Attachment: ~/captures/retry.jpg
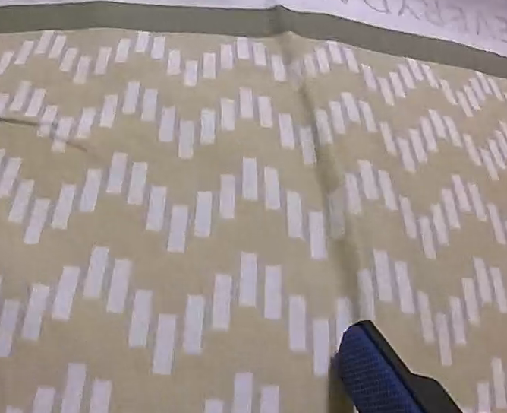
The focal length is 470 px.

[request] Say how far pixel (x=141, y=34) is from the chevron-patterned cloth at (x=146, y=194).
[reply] 8.2 cm
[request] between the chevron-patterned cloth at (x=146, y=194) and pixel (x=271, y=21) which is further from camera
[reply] pixel (x=271, y=21)
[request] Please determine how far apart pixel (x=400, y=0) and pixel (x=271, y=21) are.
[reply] 8.4 cm
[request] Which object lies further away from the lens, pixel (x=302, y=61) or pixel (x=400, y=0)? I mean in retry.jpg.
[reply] pixel (x=400, y=0)
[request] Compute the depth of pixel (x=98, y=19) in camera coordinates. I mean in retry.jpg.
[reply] 18.3 cm
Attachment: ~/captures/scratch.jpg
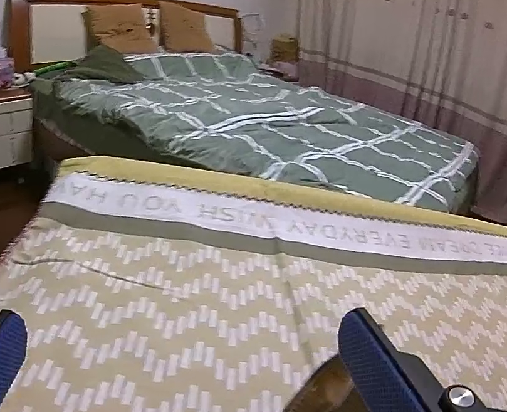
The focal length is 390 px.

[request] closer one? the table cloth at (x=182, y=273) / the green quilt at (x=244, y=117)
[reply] the table cloth
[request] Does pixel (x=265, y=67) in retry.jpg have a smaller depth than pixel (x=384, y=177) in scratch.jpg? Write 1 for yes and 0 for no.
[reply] 1
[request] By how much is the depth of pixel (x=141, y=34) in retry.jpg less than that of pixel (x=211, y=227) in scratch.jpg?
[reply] 16.7 cm
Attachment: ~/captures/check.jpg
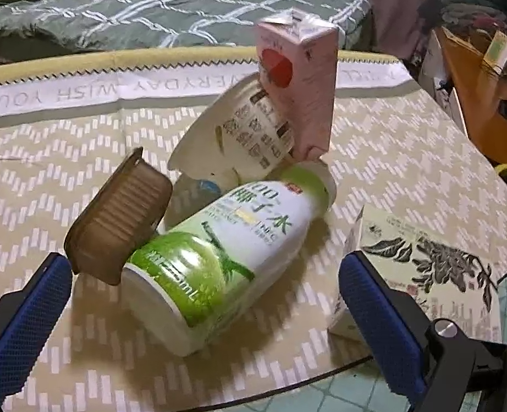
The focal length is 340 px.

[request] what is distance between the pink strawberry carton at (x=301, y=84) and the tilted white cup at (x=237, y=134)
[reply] 5.8 cm
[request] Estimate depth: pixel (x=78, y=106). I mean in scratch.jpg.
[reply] 141.0 cm
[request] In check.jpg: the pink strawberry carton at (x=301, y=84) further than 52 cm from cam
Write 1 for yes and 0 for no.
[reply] 0
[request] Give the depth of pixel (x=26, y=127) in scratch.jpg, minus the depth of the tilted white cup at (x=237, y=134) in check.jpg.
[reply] 143.8 cm
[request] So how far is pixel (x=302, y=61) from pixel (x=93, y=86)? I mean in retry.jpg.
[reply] 8.5 cm
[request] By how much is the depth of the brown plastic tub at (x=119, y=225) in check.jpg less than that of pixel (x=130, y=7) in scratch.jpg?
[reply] 196.6 cm
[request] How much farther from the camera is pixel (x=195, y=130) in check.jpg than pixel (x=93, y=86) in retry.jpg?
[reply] 3.5 cm
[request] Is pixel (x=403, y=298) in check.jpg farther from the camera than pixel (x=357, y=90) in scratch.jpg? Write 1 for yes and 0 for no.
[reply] 0
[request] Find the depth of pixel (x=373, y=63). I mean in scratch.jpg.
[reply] 306.4 cm
